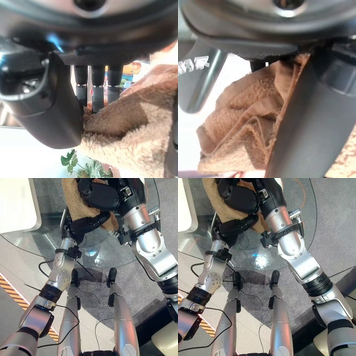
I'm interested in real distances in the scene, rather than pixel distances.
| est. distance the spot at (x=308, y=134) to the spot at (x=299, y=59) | 46 mm |
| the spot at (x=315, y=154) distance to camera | 60 mm |
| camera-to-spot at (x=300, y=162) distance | 62 mm |
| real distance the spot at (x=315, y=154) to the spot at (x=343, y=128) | 21 mm |
